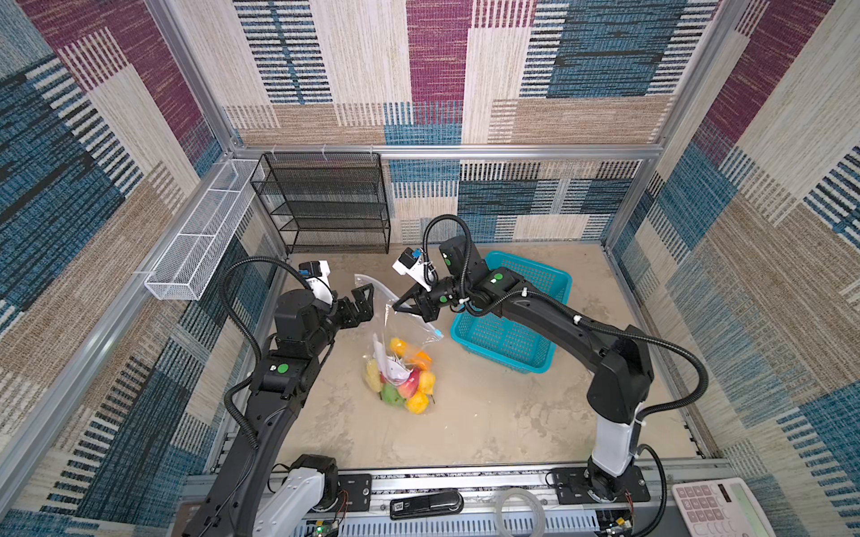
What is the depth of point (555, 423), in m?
0.842
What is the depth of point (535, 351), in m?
0.971
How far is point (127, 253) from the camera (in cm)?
63.4
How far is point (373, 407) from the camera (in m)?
0.871
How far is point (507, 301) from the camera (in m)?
0.577
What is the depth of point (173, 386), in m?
0.742
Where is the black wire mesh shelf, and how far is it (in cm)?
(311, 198), 110.3 cm
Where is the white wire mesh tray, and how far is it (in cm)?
(187, 265), 72.4 cm
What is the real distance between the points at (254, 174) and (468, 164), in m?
0.592
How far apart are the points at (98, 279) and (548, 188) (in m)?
1.114
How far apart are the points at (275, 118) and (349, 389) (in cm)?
74.0
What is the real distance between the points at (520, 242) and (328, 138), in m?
0.745
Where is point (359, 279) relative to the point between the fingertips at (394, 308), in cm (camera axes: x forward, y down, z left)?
5.0, -6.2, 8.8
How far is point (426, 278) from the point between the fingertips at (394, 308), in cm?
12.2
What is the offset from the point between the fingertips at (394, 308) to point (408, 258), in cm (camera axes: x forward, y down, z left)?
-8.0, -10.5, -3.7
